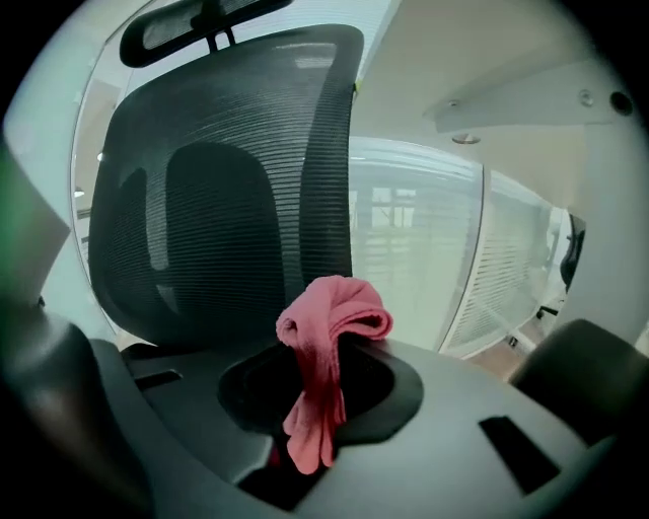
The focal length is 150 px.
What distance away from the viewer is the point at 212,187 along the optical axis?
0.414ft

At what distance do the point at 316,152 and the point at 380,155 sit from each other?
19.8 centimetres

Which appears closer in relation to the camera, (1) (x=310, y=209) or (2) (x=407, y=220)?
(1) (x=310, y=209)

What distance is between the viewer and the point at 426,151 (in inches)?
9.96

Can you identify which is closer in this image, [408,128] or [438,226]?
[408,128]

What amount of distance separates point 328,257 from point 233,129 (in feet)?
0.568

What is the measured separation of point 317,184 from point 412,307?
0.396 metres

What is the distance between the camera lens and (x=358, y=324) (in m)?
0.090

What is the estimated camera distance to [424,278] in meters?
0.343

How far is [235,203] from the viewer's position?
0.421ft

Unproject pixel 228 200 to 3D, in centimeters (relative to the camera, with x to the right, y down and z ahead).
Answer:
(-9.3, -5.4, 12.8)

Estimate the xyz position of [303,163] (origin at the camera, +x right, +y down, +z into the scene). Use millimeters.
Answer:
(-20, -85, 128)

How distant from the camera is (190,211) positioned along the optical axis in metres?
0.134

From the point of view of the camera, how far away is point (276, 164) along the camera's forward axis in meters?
0.127

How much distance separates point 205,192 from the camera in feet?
0.415

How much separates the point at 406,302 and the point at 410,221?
20.7cm

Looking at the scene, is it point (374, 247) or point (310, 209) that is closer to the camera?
point (310, 209)
